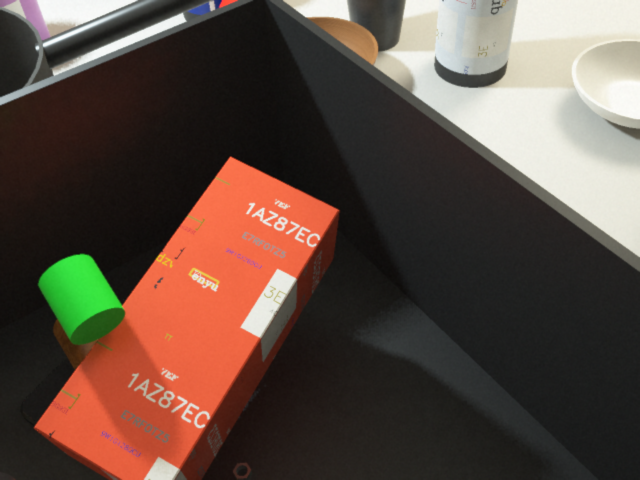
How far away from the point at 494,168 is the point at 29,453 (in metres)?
0.329

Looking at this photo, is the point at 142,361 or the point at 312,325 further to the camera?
the point at 312,325

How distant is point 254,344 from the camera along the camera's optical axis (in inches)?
15.00

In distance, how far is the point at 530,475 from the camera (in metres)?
0.437

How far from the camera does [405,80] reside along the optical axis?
70.2cm

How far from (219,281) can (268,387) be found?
0.117 meters

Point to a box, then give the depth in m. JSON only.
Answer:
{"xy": [196, 332], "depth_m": 0.383}

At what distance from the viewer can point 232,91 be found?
1.719 feet

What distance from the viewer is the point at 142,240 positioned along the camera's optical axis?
0.558 meters

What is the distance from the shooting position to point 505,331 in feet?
1.443

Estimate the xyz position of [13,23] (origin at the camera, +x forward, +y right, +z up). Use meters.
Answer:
(0.603, -0.250, 0.176)

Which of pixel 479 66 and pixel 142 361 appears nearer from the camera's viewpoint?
pixel 142 361

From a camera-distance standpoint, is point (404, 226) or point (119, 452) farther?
point (404, 226)

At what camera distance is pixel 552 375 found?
0.421m

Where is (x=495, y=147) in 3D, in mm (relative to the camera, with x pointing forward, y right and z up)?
(633, 150, 79)

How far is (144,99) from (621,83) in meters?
0.439

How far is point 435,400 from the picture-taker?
0.472 m

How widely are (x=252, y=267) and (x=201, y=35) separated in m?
0.172
